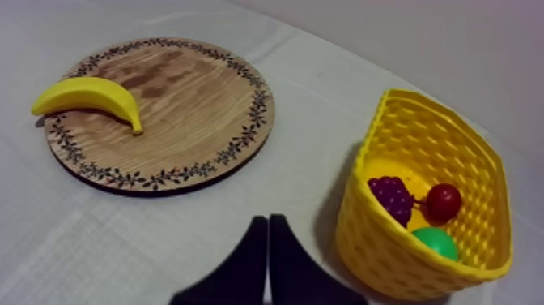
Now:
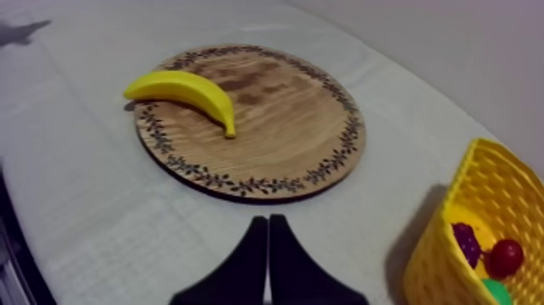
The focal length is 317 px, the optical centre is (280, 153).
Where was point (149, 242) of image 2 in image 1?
[76, 254]
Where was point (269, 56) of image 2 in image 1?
[171, 45]
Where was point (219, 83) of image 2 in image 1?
[123, 82]
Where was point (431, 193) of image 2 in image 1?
[352, 151]
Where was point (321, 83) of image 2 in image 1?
[225, 62]
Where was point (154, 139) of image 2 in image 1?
[65, 151]
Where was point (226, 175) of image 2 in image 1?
[137, 172]
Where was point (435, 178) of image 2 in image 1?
[355, 136]
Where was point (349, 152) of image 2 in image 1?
[258, 125]
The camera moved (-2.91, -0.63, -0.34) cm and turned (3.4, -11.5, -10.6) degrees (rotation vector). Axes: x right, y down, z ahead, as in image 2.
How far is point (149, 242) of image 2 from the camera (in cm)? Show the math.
Same point in image 1: (76, 254)
Lens distortion: too large to triangulate
Depth by eye ≈ 25.7 cm
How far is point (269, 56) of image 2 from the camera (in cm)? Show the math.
Same point in image 1: (171, 45)
Lens distortion: too large to triangulate
Depth by eye ≈ 49.2 cm
